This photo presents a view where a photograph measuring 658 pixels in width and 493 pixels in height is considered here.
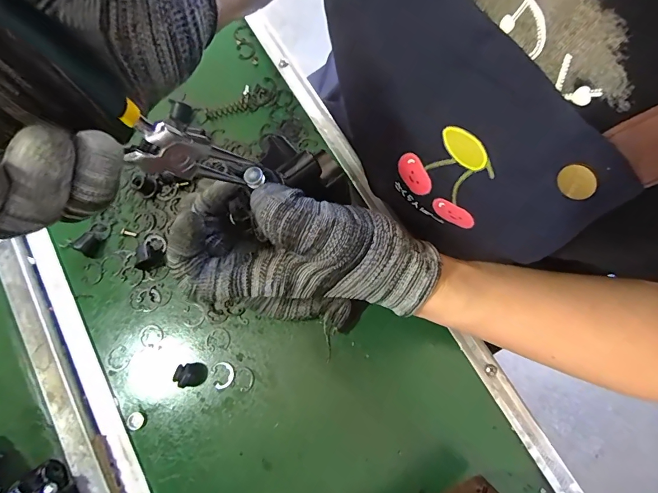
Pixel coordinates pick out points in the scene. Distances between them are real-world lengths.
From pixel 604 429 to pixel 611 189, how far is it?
1081mm

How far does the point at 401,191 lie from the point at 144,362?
0.763ft

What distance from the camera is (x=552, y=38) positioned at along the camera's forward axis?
148mm

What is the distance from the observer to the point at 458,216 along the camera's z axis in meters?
0.221

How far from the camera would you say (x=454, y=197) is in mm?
209

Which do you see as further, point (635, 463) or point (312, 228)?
point (635, 463)

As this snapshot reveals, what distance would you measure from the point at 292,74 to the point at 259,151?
3.22 inches

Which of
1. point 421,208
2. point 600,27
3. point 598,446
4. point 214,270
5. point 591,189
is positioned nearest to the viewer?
point 600,27

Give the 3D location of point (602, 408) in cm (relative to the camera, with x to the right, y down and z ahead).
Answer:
(66.7, 39.6, 96.0)

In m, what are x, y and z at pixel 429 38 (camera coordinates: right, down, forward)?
(0.044, -0.091, 0.174)

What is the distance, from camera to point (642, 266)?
0.684 ft

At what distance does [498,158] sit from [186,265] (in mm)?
166

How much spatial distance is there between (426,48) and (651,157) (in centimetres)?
9.8

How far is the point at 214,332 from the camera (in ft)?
1.033

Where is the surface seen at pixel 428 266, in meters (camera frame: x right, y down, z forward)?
(0.055, 0.011, 0.221)

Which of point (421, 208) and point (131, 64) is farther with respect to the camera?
point (421, 208)

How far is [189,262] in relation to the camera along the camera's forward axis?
0.217 m

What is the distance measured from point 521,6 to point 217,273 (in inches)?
7.22

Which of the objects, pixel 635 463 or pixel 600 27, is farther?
pixel 635 463

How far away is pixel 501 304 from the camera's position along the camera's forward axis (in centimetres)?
22.8

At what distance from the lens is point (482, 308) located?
0.227m

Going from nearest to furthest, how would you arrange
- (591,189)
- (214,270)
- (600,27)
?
(600,27), (591,189), (214,270)

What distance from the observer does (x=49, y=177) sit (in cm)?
13.0
